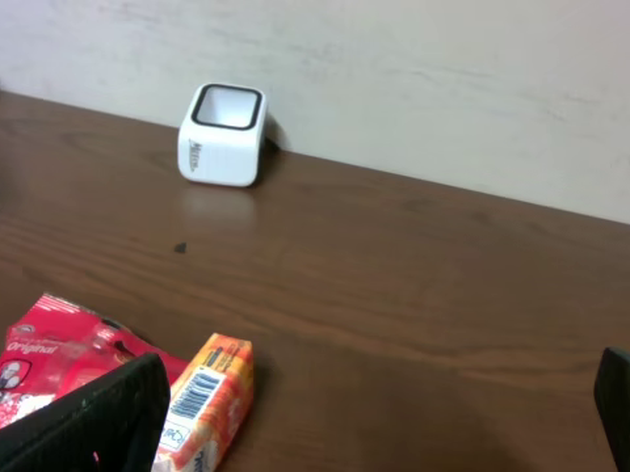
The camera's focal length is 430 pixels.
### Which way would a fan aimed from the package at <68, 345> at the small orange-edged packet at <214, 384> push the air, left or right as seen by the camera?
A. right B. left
A.

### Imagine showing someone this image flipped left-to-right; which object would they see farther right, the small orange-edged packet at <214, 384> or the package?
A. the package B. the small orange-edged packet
A.

